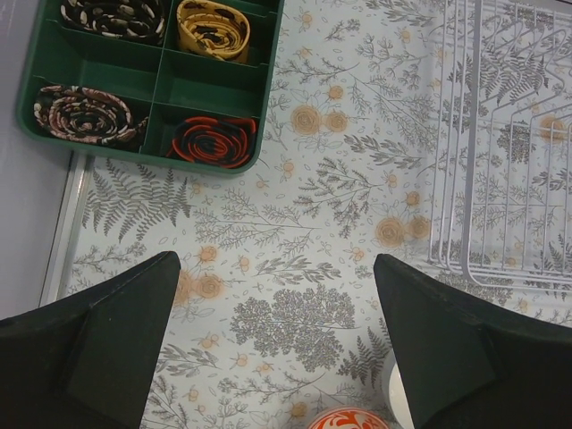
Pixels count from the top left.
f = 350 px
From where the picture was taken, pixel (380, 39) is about 47.3 centimetres away.
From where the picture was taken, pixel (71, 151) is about 43.1 centimetres away.
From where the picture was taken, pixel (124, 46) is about 37.2 centimetres away.
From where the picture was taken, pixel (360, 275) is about 44.8 centimetres away.
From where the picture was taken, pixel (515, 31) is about 50.0 centimetres away.
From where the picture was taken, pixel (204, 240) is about 42.8 centimetres away.
